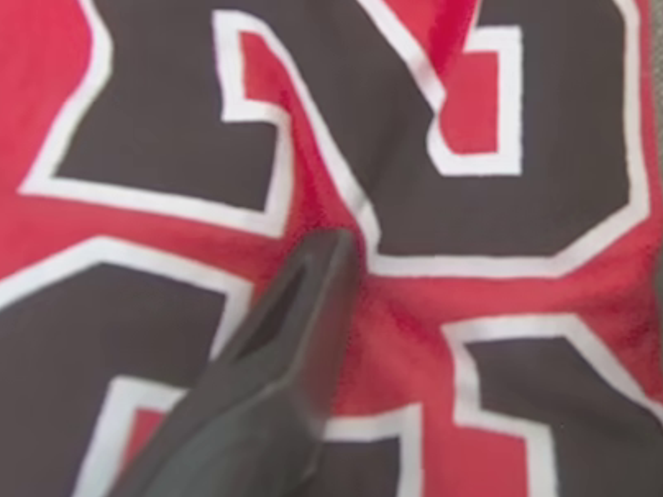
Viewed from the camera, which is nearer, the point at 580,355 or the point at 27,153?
the point at 580,355

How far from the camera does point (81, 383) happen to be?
9.4cm

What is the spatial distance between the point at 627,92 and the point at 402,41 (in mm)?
31

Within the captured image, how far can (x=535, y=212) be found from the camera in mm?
92

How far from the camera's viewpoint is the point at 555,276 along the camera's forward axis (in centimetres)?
9.1

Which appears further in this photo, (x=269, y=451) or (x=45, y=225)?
(x=45, y=225)

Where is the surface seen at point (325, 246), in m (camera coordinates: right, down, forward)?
(0.000, 0.000, 0.103)

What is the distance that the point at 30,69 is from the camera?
11.5 centimetres

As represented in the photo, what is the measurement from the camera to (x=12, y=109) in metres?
0.115

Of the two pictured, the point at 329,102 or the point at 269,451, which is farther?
the point at 329,102

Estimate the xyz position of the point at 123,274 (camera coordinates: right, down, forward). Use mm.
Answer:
(-23, 3, 101)

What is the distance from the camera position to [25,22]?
11.7cm

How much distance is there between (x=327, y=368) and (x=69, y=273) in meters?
0.031

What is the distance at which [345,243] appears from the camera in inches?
4.06

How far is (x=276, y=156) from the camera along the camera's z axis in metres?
0.107

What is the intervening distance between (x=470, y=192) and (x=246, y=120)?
1.20 inches

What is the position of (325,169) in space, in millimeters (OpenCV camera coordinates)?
(0, -10, 108)

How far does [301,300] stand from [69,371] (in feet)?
0.081

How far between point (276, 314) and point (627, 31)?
2.07 inches

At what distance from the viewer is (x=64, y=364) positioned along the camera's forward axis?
0.095 meters

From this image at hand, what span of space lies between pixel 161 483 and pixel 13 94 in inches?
2.42
